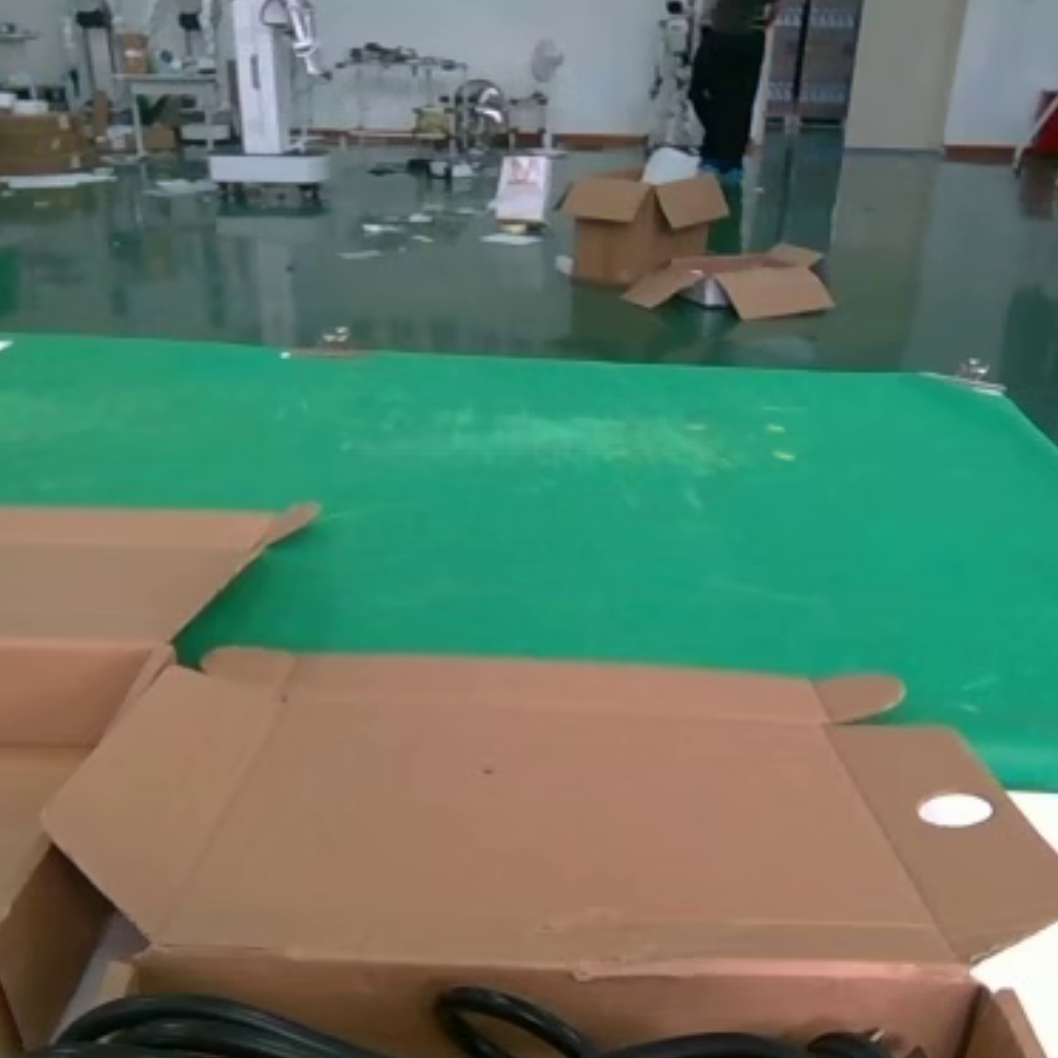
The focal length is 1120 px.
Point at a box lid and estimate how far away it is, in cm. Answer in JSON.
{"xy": [607, 820], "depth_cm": 38.3}
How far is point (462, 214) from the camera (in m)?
5.232
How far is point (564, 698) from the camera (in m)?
0.473
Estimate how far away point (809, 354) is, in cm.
331.3
